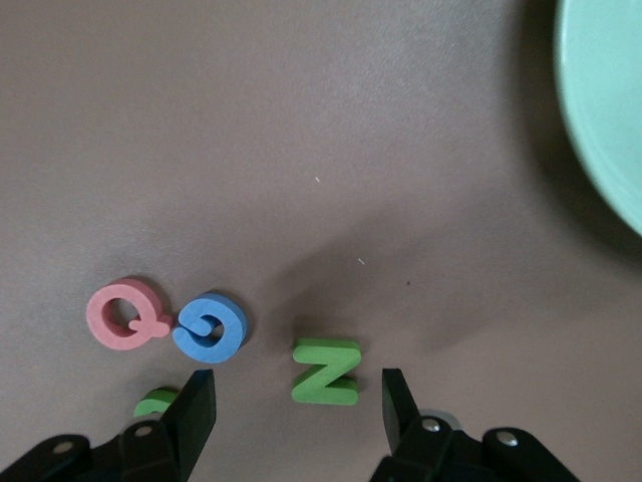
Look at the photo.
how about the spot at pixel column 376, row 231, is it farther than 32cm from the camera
No.
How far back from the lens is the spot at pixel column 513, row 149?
16.6cm.
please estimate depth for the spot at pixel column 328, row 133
16.8cm.
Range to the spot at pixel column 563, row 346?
18.4cm.
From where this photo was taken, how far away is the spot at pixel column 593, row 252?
17.4cm.
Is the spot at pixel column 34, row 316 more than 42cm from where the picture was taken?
No.
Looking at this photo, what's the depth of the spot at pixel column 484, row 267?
17.7cm.
